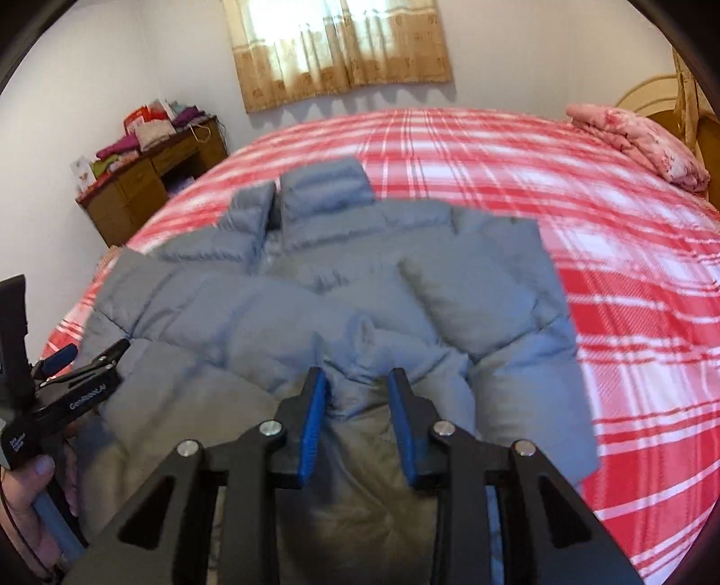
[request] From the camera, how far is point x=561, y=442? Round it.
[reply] 3 in.
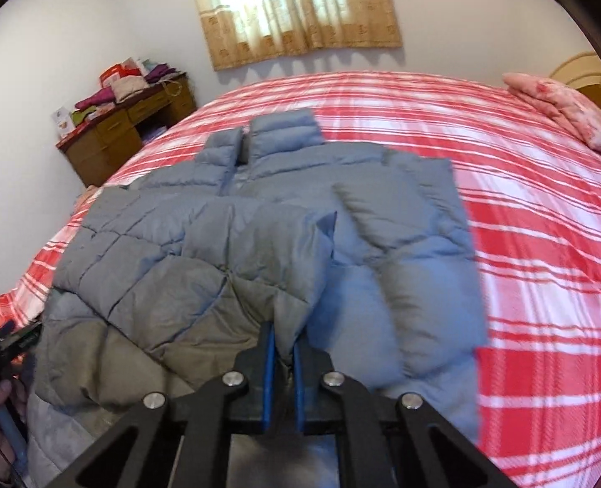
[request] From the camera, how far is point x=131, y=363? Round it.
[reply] 5 in.
